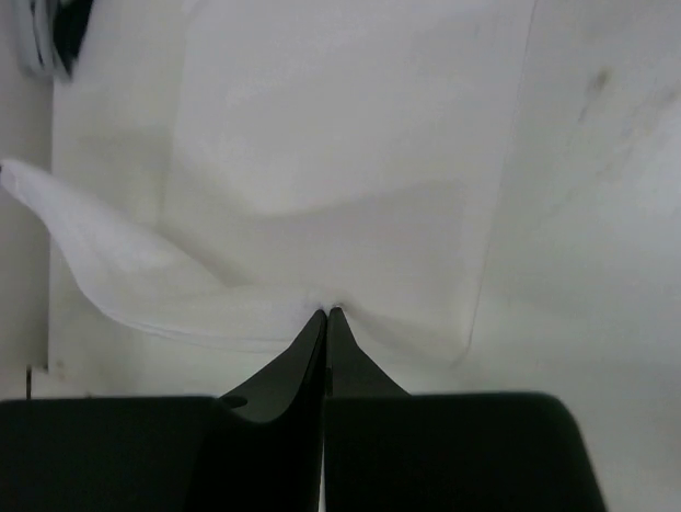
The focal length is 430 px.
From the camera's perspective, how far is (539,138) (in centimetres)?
23.4

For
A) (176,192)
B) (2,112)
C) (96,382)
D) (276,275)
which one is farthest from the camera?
(2,112)

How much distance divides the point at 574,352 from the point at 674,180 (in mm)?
95

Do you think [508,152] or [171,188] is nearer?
[508,152]

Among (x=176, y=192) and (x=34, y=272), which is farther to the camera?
(x=34, y=272)

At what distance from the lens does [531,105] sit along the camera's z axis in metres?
0.236

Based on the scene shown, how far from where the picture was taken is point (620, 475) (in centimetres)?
20.8

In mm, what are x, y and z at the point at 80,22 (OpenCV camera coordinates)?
(-353, -316, 584)

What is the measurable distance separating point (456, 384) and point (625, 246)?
12.0 cm

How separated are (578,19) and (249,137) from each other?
256 millimetres

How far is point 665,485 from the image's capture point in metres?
0.197

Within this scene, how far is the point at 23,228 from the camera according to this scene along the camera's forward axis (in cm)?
68.6

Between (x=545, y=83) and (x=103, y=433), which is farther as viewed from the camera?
(x=545, y=83)

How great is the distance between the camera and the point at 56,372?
2.062 feet

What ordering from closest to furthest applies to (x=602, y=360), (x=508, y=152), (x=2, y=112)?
(x=602, y=360)
(x=508, y=152)
(x=2, y=112)

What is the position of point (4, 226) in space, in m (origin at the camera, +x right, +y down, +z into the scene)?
(-0.523, -0.046, 0.667)

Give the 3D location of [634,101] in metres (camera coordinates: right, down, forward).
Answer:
(0.143, -0.075, 0.208)

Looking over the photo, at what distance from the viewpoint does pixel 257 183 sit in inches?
14.52

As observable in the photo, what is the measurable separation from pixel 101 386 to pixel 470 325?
0.494 metres

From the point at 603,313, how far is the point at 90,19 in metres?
0.689

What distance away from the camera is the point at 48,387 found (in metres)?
0.642

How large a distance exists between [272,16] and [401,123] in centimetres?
16.8

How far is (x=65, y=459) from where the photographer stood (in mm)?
31
